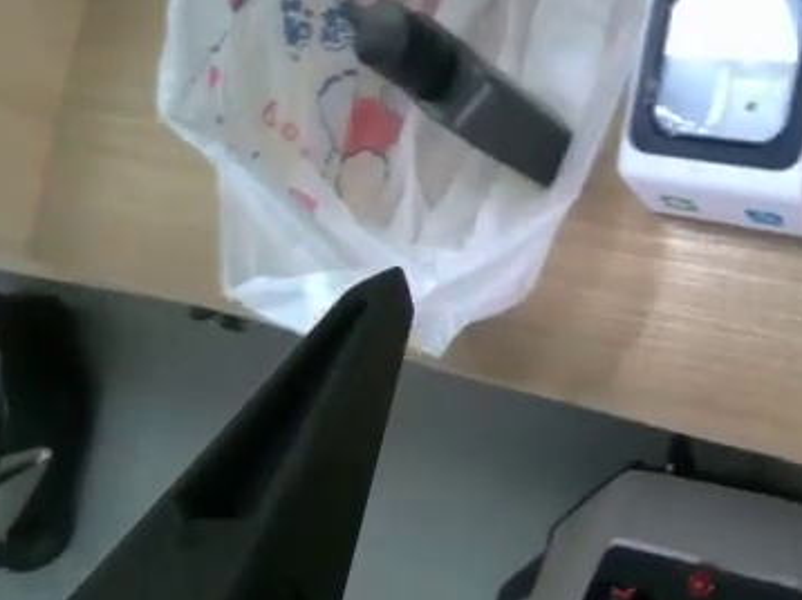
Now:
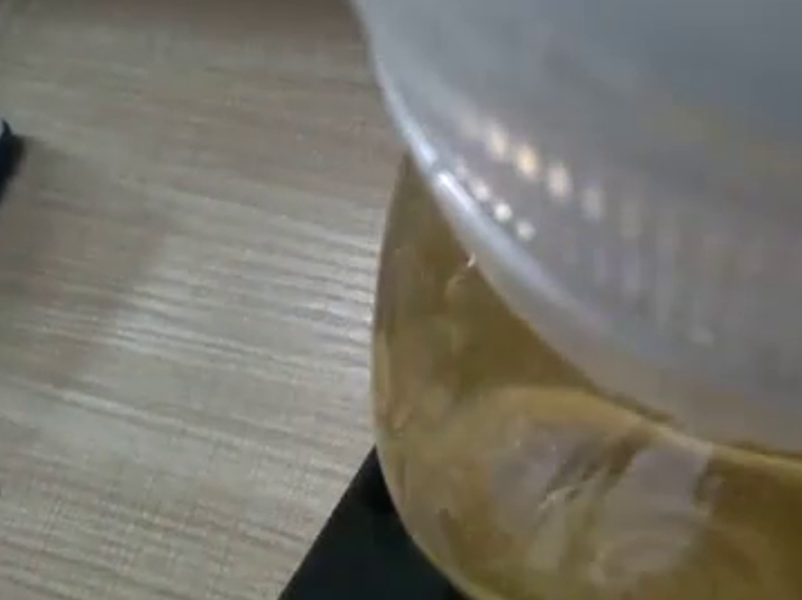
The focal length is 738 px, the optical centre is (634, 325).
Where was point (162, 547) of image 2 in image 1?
out of view
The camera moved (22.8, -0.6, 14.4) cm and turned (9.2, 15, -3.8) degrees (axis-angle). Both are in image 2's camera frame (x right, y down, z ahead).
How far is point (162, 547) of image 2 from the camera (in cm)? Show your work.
Match in image 1: out of view, so can't triangulate
Depth ≈ 21.2 cm
